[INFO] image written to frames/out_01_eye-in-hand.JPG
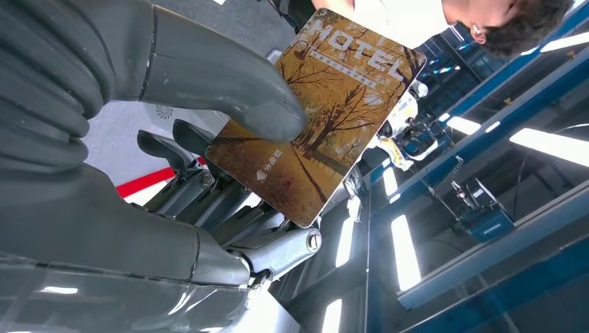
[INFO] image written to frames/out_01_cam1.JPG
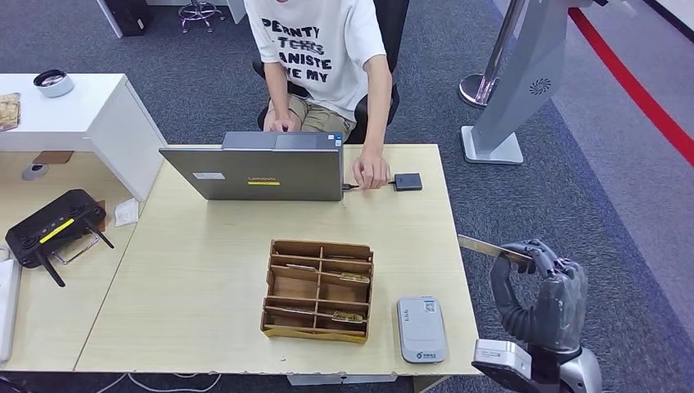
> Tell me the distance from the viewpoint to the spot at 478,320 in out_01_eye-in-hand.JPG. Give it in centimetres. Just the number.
191
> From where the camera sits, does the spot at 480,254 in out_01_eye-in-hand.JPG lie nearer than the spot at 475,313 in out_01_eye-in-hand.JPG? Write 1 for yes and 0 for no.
0
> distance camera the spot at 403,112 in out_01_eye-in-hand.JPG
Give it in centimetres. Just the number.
203
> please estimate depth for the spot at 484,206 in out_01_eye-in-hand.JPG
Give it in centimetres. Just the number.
207
